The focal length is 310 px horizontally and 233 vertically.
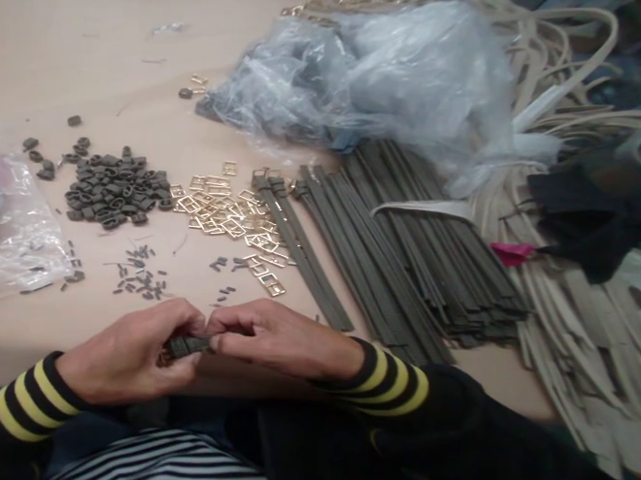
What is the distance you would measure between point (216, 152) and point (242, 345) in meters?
0.34

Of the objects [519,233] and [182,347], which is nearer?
[182,347]

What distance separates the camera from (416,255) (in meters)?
0.41

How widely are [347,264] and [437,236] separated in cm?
10.4

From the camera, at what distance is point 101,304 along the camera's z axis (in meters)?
0.25

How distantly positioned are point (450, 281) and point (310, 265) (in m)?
0.13

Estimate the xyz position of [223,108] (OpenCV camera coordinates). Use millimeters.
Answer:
(-117, -228, 388)

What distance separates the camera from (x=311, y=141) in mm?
483

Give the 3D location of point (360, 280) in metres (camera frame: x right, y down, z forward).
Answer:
(0.038, 0.058, 0.383)

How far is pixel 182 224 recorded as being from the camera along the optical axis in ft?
1.08

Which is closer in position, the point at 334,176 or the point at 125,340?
the point at 125,340

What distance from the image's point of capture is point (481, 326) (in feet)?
1.26

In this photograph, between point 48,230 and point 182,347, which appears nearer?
point 182,347

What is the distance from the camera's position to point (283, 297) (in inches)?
13.28

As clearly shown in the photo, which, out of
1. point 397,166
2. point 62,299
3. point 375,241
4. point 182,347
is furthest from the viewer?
point 397,166

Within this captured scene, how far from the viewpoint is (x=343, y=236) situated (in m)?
0.41

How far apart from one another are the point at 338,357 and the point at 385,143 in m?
0.38

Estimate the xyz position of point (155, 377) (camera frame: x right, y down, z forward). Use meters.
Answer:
(-0.099, 0.120, 0.177)

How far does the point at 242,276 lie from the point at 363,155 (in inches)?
11.28

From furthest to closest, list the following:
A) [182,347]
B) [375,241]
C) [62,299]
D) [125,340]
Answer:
[375,241] > [62,299] > [182,347] > [125,340]

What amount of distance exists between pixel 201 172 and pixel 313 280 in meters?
0.23

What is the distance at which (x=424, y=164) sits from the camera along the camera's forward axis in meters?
0.47

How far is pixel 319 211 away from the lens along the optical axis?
41.8 centimetres
